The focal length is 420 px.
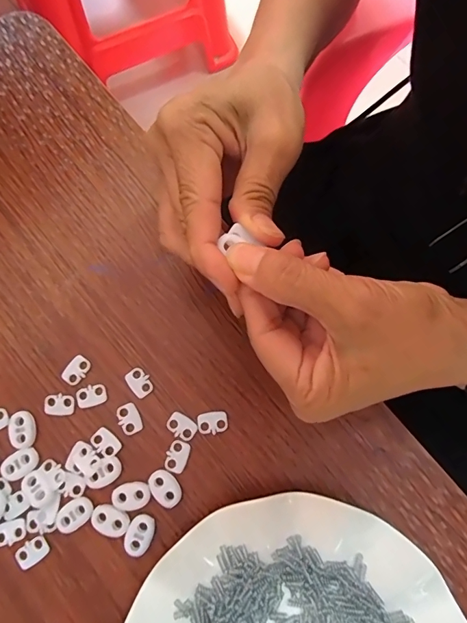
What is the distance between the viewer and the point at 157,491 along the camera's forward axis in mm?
251

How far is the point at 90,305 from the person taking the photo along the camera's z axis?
28.0cm

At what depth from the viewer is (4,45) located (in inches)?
12.82

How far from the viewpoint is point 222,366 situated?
0.271m

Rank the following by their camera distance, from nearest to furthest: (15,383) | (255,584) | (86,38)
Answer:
(255,584) → (15,383) → (86,38)

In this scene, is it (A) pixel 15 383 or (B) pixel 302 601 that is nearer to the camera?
(B) pixel 302 601

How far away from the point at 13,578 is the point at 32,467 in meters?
0.063

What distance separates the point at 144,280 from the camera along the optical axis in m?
0.285

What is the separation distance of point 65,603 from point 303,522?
0.484 ft

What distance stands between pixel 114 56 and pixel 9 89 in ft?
1.870

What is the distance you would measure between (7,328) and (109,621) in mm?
189

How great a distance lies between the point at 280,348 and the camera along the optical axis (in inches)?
7.60

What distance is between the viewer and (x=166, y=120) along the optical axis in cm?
19.1

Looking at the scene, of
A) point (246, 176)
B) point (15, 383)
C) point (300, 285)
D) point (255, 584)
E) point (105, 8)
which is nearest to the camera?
point (300, 285)

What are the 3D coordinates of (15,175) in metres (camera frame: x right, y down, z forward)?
(-0.159, -0.099, 0.304)

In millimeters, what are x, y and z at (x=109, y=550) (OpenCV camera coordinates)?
(-73, 140, 244)

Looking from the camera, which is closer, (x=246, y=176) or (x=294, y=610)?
(x=246, y=176)

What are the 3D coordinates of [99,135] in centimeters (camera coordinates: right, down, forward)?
(-10.0, -13.2, 31.1)

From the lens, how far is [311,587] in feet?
0.770

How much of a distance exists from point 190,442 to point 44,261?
0.161 m

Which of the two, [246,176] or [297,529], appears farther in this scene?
[297,529]

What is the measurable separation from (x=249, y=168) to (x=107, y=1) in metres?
1.158

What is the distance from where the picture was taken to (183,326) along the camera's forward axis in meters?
0.278
